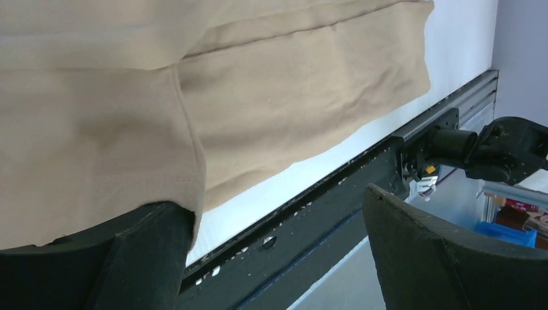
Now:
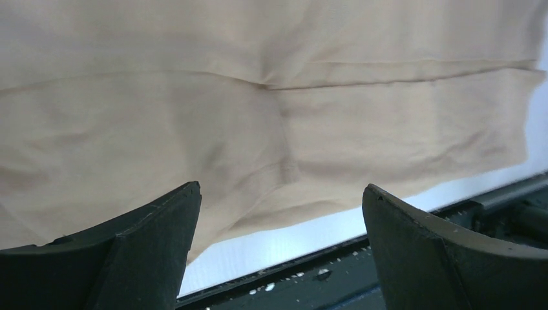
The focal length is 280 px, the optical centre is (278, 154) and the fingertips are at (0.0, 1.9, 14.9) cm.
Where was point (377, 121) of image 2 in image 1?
[285, 77]
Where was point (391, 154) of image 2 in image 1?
[307, 109]
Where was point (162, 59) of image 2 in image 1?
out of view
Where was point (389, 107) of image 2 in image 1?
[295, 60]
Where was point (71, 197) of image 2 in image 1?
out of view
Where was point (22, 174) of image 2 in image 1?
out of view
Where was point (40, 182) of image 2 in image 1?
out of view
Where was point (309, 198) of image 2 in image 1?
[232, 172]
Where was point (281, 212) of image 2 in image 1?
[206, 194]
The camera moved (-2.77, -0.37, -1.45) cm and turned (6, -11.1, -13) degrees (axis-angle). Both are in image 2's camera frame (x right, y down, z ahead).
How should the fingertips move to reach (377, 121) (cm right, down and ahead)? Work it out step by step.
In image 1: (285, 77)
Lens distortion: small
Corrected for the turn = (285, 77) rotated by (-6, 11.1, 13) degrees = (353, 116)
Parallax in x = 353 - 377 = -24 px
Pixels from centre = 353 - 278 = 75 px
Depth = (focal length * move right - pixels from centre * move ahead) / parallax = (280 * (-2.77) - 75 * (-1.45)) / (-24) = (-775.6 - (-108.75)) / (-24) = -666.85 / (-24) = 27.8 cm
Right of the camera = (x - centre x) * depth / focal length = (377 - 278) * 27.8 / 280 = 9.8 cm
Down from the camera = (y - centre y) * depth / focal length = (121 - 154) * 27.8 / 280 = -3.3 cm
From the fingertips = (right, down, depth) - fingertips = (9.8, -3.3, 27.8) - (0.0, 1.9, 14.9) = (9.8, -5.2, 12.9) cm
Between the fingers? no
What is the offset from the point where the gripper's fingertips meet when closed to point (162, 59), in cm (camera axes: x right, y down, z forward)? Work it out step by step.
In image 1: out of view, so can't triangulate
Depth by eye ≈ 19.6 cm
Right of the camera ≈ -8.2 cm
Down from the camera ≈ -6.8 cm
From the fingertips = (right, down, depth) - fingertips = (-8.2, -6.8, 19.6) - (0.0, 1.9, 14.9) = (-8.2, -8.7, 4.7) cm
Between the fingers? no
